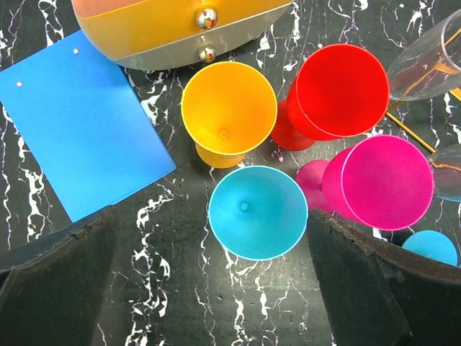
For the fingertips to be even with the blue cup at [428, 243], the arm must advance 10 centimetres.
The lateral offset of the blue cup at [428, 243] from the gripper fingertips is 27 centimetres to the right.
